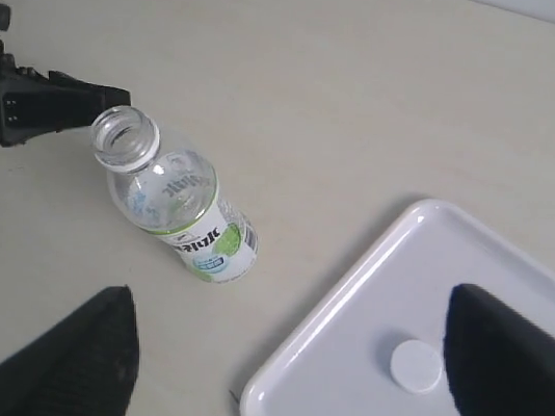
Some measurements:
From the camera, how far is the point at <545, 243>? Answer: 44.2 cm.
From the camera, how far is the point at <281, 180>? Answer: 53.1 cm.
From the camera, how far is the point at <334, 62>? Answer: 57.9 cm.
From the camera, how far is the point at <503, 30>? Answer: 54.3 cm.
